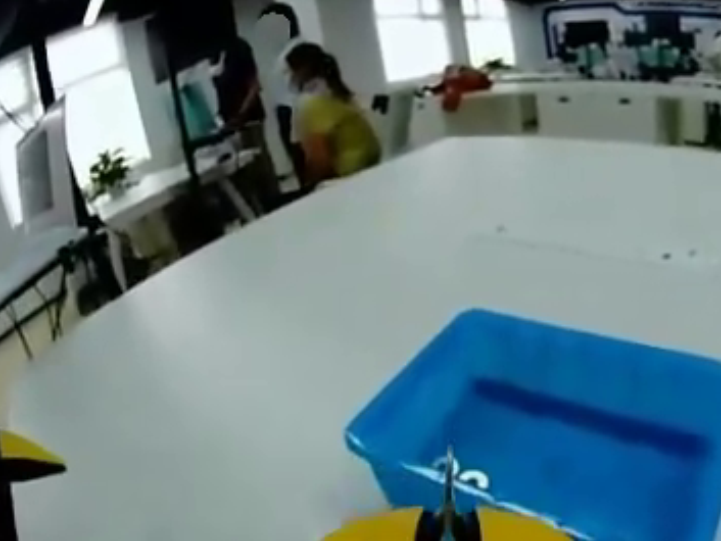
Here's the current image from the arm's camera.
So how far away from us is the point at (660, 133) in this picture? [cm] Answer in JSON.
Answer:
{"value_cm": 202.0}
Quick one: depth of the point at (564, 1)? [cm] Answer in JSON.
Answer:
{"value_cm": 492.4}
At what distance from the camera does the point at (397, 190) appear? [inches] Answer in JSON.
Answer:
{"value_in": 29.3}
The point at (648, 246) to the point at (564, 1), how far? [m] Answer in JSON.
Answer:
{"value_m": 6.558}
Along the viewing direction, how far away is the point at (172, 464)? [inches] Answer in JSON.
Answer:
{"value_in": 10.7}
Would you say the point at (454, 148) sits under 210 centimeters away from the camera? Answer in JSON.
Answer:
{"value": true}
